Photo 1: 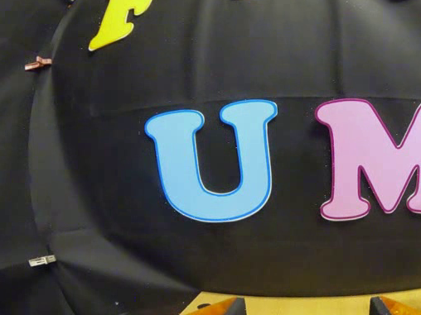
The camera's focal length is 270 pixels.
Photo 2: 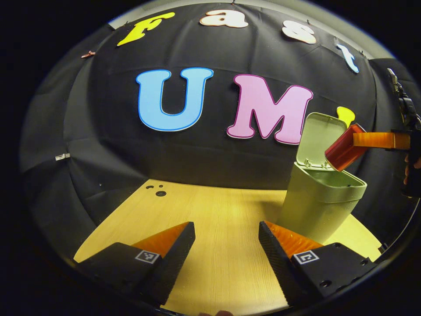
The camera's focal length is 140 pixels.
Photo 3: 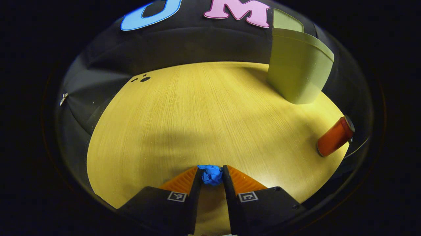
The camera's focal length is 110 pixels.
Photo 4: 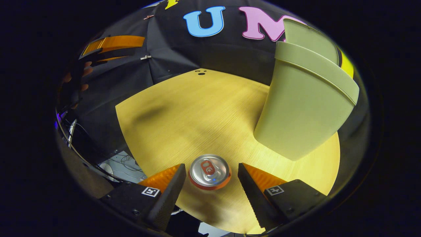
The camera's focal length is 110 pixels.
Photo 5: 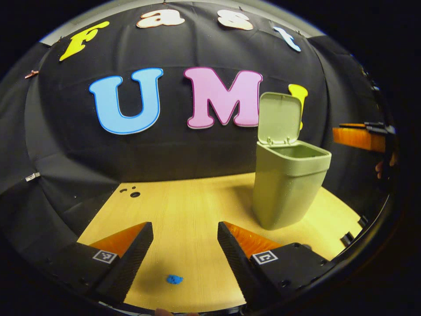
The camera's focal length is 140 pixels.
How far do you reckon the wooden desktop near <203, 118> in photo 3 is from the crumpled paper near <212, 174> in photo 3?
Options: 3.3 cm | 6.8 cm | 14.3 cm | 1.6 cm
14.3 cm
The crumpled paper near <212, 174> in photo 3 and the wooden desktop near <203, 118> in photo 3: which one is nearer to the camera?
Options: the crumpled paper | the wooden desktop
the crumpled paper
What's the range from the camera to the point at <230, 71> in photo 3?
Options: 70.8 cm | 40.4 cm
40.4 cm
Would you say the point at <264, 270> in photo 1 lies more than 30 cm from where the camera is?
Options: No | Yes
Yes
